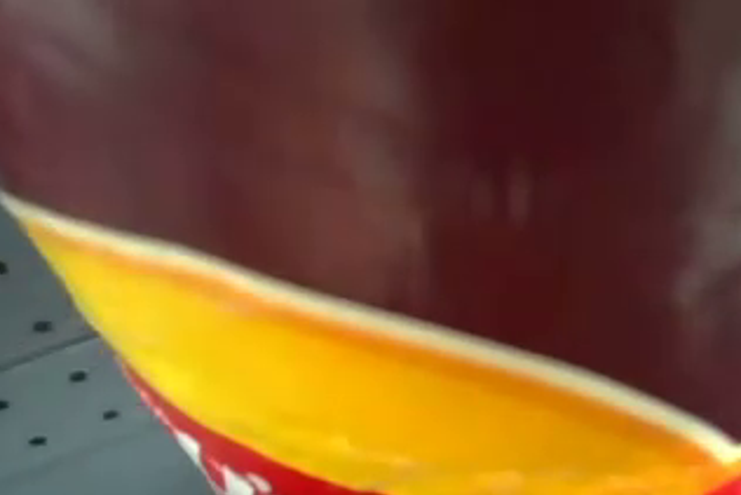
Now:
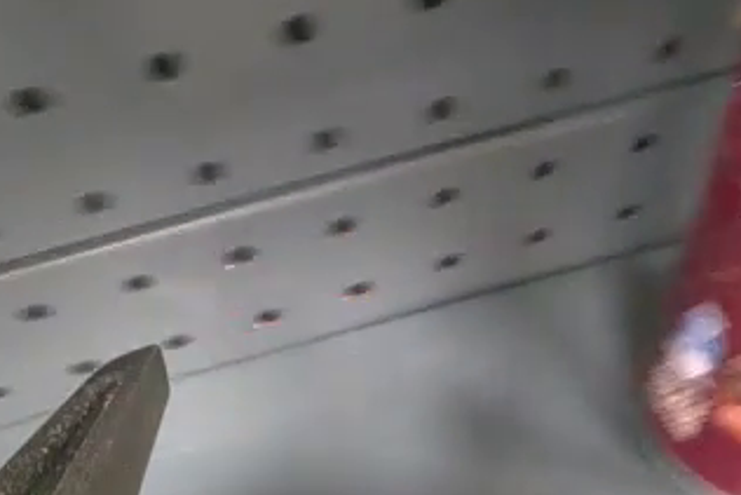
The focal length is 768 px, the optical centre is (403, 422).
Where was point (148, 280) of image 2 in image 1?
[85, 375]
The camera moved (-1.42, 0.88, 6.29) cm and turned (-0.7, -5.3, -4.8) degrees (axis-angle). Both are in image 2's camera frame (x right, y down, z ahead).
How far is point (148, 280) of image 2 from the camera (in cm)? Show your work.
In image 1: (85, 375)
Lens distortion: small
Corrected for the turn = (85, 375) rotated by (0.7, 5.3, 4.8) degrees = (170, 345)
Disparity in y = 345 - 280 = 65 px
Pixels from centre = 345 - 422 = -77 px
Depth = (focal length · move down - pixels from centre · move ahead) / disparity = (768 · 0.88 - (-77) · 6.29) / 65 = (675.84 - (-484.33)) / 65 = 1160.17 / 65 = 17.8 cm
